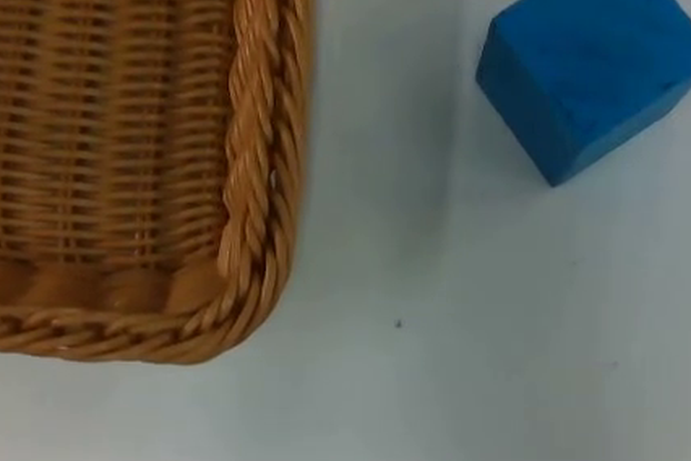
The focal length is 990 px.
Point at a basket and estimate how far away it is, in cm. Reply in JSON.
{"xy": [258, 132], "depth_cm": 29.0}
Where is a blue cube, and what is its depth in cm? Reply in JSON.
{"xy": [597, 59], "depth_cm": 30.3}
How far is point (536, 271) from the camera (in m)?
0.344
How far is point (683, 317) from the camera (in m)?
0.340
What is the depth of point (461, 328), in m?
0.342
